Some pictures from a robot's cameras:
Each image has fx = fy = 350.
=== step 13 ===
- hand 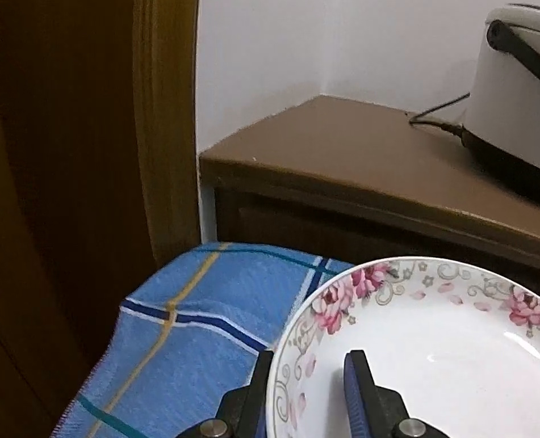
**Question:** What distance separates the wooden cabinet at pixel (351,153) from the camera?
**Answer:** About 32.8cm

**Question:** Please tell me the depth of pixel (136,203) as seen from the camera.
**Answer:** About 24.5cm

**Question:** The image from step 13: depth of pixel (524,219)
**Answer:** About 24.0cm

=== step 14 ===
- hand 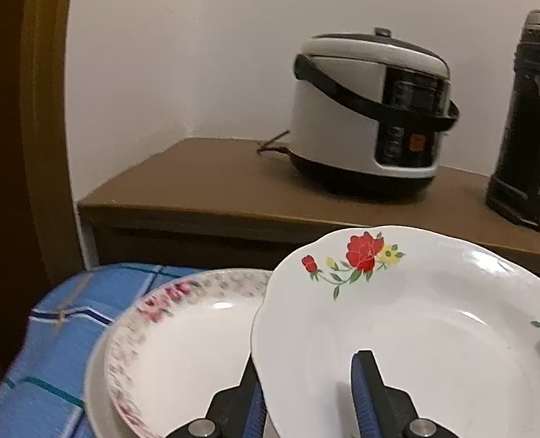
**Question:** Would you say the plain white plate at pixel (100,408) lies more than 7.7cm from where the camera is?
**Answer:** Yep

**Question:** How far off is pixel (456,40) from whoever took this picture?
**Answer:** About 59.0cm

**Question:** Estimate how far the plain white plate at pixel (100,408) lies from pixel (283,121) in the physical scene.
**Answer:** About 63.1cm

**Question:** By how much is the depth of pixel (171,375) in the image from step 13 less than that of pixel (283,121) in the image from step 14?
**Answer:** 54.7cm

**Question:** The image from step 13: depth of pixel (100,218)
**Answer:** About 27.0cm

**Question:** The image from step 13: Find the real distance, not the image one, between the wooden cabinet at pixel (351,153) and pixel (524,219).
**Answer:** About 17.3cm

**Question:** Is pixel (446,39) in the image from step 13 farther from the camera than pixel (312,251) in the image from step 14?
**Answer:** Yep

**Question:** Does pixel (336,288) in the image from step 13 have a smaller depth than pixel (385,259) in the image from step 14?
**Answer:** Yep

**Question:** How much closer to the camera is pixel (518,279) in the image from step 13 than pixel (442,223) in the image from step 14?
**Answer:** 14.0cm

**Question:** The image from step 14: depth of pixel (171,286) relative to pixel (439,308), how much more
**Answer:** About 8.7cm

